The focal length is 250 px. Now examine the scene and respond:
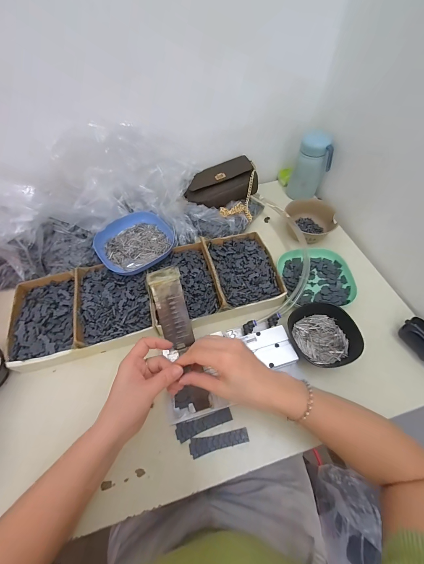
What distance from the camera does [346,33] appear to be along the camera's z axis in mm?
483

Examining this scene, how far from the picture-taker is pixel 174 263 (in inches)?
20.11

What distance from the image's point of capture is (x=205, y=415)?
0.380 m

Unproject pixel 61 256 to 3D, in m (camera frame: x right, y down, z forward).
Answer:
(-0.305, -0.052, 0.508)

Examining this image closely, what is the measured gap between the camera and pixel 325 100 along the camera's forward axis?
0.563 metres

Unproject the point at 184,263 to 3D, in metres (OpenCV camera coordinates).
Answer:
(-0.055, -0.038, 0.507)

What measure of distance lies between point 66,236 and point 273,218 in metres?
0.464

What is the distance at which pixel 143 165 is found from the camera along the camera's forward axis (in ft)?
1.729

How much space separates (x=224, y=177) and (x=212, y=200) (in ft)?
0.187

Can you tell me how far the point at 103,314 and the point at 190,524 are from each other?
37.2cm

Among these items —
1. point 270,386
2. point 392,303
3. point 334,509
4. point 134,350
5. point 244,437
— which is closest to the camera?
point 270,386

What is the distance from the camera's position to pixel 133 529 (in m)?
0.439

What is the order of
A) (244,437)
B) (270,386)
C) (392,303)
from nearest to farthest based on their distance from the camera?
(270,386) → (244,437) → (392,303)

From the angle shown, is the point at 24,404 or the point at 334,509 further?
the point at 334,509

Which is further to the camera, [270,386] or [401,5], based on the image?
[401,5]

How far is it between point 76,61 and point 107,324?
0.482 meters

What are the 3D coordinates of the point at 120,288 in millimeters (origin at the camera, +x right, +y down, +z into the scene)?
(-172, 11, 473)

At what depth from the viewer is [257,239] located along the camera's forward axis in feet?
1.763

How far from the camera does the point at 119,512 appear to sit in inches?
12.80

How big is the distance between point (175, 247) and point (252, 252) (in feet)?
0.520

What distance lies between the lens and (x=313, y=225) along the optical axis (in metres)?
0.581

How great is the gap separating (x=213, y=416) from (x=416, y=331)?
1.244 feet
